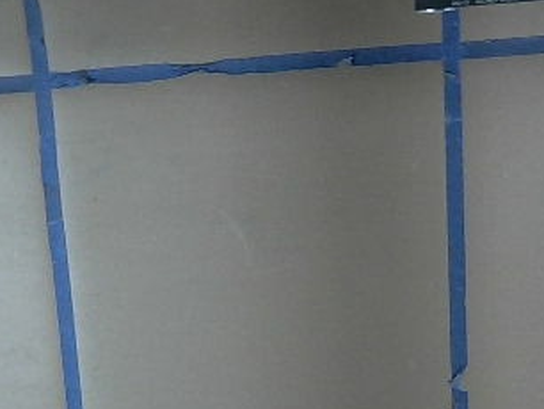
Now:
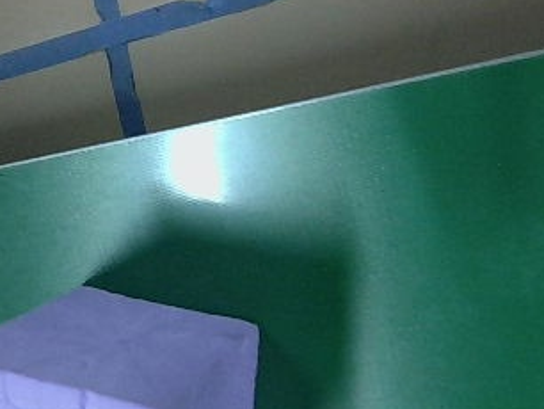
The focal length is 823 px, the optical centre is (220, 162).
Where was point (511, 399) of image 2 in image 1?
out of view
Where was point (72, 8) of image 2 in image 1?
out of view
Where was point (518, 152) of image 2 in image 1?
out of view
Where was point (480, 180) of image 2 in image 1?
out of view
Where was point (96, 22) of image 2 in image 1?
out of view
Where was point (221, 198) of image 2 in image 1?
out of view
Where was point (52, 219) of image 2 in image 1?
out of view
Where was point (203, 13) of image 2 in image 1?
out of view
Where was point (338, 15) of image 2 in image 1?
out of view
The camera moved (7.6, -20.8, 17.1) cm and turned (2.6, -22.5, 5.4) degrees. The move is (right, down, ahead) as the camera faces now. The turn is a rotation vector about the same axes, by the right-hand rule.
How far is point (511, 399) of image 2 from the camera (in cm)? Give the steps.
Match in image 1: out of view, so can't triangulate
Depth by eye: about 19.5 cm
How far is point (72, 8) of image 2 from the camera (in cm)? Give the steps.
Match in image 1: out of view, so can't triangulate
Depth by eye: about 31.5 cm
